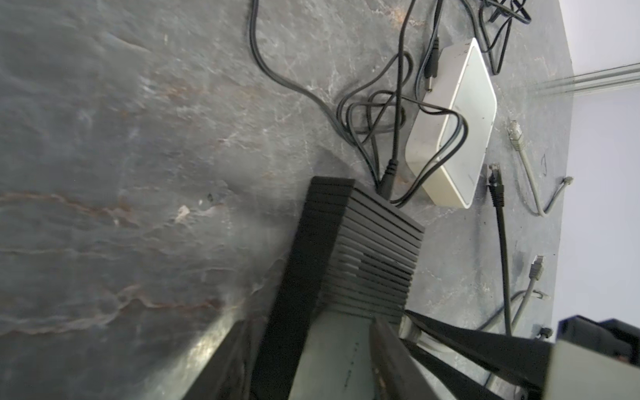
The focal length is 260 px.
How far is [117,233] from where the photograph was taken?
0.080 m

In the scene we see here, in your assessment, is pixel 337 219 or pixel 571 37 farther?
pixel 571 37

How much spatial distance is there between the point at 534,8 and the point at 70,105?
21.45 inches

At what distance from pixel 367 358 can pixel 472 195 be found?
144 millimetres

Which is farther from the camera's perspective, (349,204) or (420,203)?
(420,203)

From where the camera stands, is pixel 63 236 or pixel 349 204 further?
pixel 349 204

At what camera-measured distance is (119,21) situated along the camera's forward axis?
0.247 ft

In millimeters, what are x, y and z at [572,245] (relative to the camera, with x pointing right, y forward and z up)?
(558, 630, -92)

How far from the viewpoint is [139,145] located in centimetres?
8.2

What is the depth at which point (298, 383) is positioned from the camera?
0.101 metres

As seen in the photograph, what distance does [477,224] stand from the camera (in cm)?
28.1

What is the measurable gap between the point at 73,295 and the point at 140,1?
87 mm

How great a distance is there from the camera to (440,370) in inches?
6.25

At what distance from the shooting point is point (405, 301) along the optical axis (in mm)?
145

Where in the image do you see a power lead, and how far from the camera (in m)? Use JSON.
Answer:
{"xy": [387, 178], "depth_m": 0.146}

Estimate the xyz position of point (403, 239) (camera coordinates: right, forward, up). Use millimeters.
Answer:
(42, 140, -18)

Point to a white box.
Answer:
[453, 125]

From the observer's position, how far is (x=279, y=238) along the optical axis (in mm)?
121

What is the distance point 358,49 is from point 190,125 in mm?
103
